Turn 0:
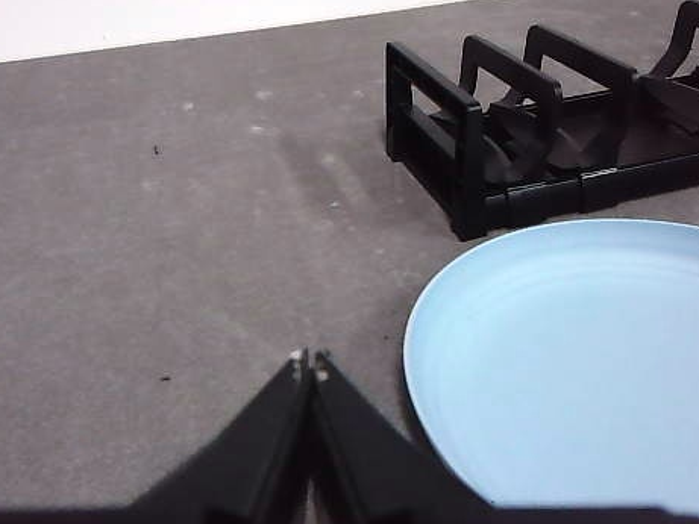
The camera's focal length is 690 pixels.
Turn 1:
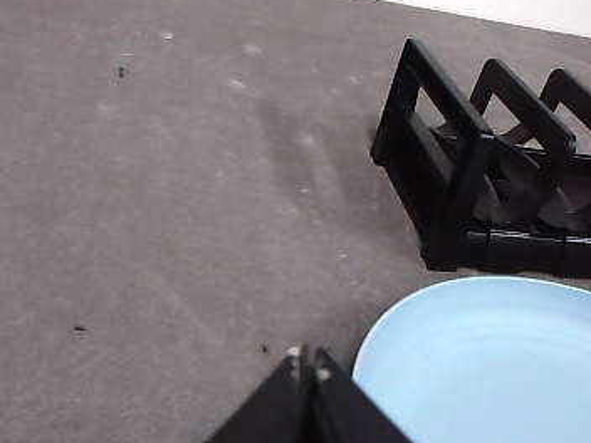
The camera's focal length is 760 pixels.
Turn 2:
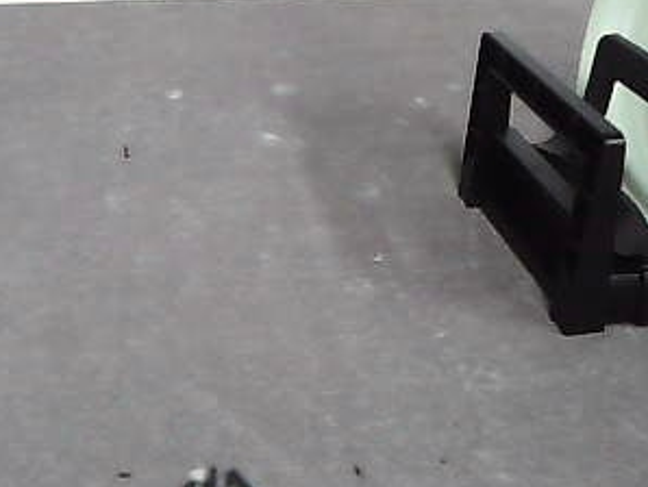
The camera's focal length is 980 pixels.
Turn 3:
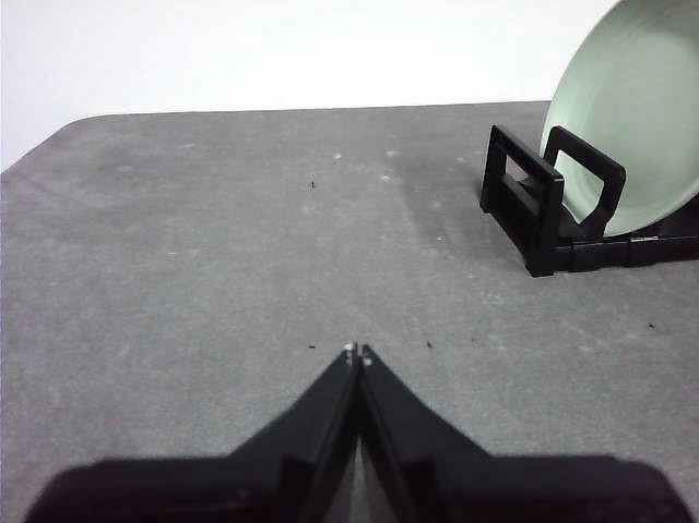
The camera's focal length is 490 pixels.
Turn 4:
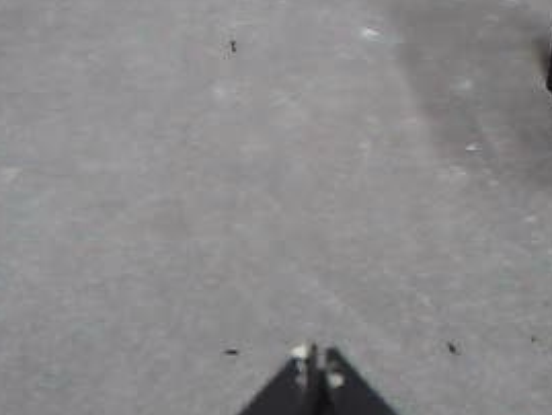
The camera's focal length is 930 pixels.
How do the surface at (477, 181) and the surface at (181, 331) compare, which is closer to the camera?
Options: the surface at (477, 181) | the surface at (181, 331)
the surface at (181, 331)
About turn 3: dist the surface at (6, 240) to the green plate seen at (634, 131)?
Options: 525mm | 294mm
525mm
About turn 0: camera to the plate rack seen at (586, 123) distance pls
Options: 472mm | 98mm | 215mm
472mm
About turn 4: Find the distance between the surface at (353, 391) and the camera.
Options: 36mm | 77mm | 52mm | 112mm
112mm
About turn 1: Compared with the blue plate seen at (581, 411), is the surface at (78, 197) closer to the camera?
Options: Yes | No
No
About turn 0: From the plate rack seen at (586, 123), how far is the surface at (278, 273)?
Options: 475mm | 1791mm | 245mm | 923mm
245mm
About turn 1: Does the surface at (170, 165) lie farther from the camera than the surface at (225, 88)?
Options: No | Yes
No
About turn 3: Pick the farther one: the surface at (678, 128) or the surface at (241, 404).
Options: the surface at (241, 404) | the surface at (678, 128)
the surface at (678, 128)
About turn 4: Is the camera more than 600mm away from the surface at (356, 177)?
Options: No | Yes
No
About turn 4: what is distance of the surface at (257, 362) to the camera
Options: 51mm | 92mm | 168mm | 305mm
305mm
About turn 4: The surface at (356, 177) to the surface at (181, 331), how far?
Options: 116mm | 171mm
116mm
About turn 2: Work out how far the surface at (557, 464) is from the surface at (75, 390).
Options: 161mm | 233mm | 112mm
161mm
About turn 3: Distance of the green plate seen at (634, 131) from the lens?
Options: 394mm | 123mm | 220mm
394mm
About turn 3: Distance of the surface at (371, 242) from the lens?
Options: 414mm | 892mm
414mm
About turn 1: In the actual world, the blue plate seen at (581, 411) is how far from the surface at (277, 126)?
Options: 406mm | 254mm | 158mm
254mm
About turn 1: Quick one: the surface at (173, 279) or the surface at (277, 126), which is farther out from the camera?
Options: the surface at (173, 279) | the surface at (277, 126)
the surface at (277, 126)
